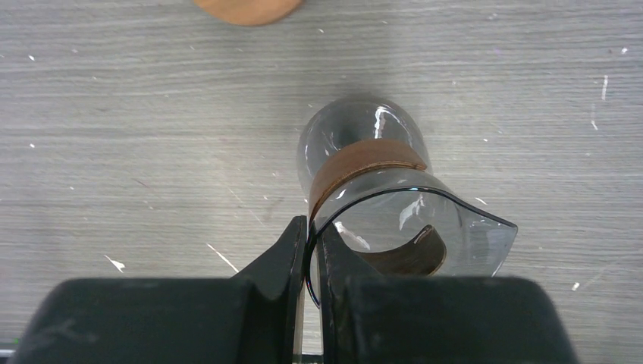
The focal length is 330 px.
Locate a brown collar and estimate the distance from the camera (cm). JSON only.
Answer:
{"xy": [364, 163], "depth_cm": 16.3}

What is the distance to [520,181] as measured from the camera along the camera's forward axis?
260 millimetres

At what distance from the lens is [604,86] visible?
232 mm

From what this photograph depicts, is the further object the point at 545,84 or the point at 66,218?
the point at 66,218

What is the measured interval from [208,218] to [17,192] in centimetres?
17.8

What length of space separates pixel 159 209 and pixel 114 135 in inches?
2.84

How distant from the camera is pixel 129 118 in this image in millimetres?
263

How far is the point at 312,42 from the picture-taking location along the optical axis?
9.24 inches

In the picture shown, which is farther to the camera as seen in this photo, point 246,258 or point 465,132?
point 246,258

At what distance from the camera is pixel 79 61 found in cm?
25.0

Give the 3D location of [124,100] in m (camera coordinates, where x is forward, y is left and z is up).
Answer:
(0.259, 0.153, 0.068)

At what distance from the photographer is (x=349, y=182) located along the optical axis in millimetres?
157

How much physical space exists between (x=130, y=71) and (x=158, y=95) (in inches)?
1.02

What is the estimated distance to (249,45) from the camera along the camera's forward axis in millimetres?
238

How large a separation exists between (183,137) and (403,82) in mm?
177

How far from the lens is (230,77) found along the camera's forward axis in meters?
0.247

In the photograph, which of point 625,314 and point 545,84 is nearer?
point 545,84

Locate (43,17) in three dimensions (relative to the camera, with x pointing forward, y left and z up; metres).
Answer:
(0.241, 0.203, 0.126)
